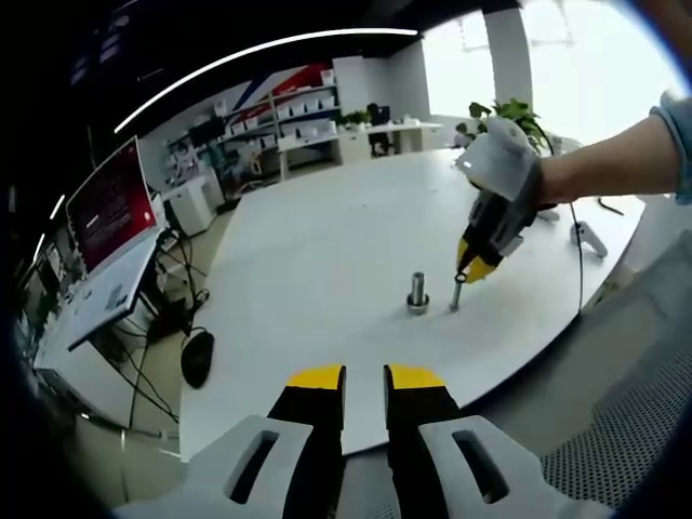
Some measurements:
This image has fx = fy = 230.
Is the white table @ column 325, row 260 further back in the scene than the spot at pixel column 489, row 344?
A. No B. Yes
B. Yes
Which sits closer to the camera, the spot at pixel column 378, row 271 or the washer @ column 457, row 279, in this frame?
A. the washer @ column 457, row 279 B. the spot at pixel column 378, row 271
A. the washer @ column 457, row 279
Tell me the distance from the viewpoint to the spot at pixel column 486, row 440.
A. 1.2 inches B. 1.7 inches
B. 1.7 inches
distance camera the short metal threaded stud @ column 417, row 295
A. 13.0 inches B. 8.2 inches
A. 13.0 inches
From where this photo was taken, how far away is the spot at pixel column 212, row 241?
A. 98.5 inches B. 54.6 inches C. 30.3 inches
A. 98.5 inches
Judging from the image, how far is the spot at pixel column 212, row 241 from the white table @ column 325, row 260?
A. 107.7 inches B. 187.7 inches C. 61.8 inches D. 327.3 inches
A. 107.7 inches
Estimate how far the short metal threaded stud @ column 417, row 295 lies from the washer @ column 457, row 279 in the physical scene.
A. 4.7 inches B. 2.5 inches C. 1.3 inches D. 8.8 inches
B. 2.5 inches
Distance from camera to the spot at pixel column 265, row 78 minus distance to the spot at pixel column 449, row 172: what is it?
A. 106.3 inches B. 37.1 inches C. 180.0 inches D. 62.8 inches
A. 106.3 inches
